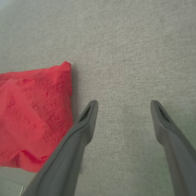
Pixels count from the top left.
distance camera to the garment located at (14, 114): 0.167 m
distance camera to pixel (168, 137): 0.070 m
distance camera to pixel (122, 75): 0.148 m
distance camera to pixel (13, 162): 0.175 m
distance camera to pixel (177, 65): 0.118 m
distance camera to pixel (72, 14): 0.221 m
pixel (76, 43) distance from lens: 0.196 m
